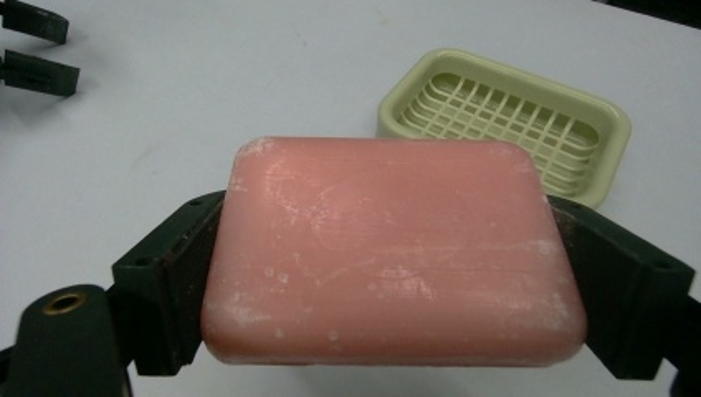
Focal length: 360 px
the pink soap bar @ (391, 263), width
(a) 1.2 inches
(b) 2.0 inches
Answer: (b) 2.0 inches
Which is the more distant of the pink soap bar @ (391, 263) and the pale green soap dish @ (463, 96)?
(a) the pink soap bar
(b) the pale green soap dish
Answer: (b) the pale green soap dish
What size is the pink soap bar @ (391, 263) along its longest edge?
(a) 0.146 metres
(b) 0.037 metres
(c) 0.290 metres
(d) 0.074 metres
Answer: (d) 0.074 metres
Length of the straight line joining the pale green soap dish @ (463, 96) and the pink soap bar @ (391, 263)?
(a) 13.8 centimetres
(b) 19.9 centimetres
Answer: (b) 19.9 centimetres
